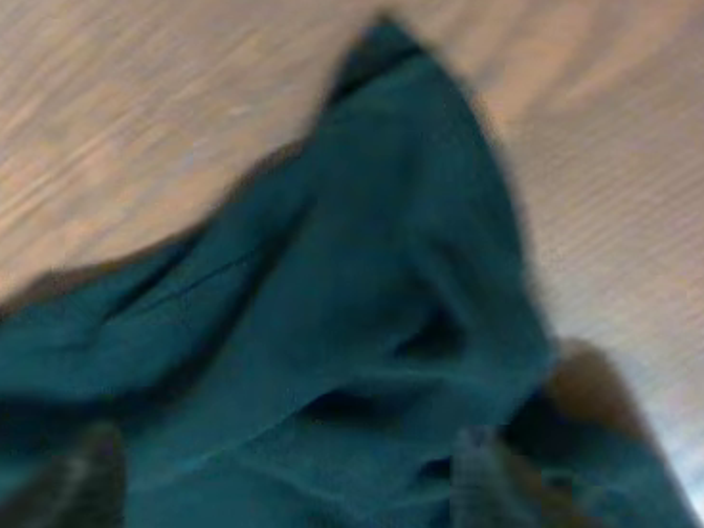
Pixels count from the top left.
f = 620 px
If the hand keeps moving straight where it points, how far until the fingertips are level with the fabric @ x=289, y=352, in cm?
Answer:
12.7 cm from the fingertips.
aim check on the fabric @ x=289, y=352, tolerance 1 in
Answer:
No
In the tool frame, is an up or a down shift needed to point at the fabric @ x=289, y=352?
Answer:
It's down.
